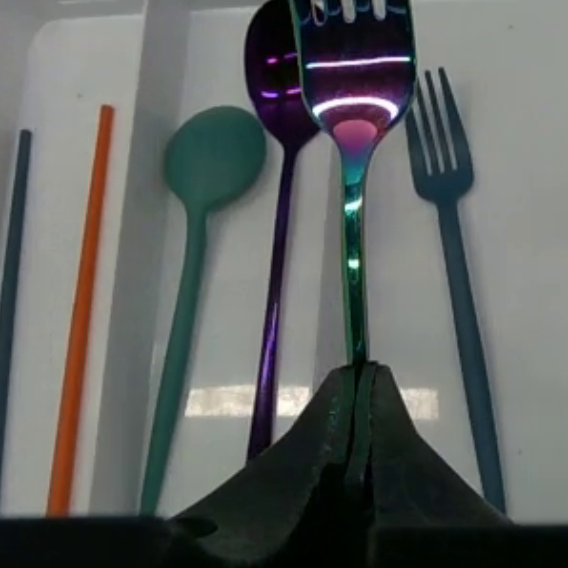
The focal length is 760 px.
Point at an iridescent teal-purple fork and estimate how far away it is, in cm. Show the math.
Location: (357, 50)
Endpoints: (303, 94), (414, 77)
Apparent size = √((414 − 303)² + (94 − 77)²) = 112 px
Real size ≈ 2.1 cm
Distance = focal length × real size / apparent size = 760 × 2.1 / 112 = 14.2 cm
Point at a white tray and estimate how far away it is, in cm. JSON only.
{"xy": [527, 14], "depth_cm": 28.4}
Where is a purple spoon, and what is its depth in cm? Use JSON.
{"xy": [273, 69], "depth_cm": 28.0}
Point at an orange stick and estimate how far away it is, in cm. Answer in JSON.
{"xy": [82, 307], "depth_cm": 30.5}
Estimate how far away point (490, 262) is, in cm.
27.2
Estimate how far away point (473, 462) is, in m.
0.26
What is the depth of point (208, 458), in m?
0.28
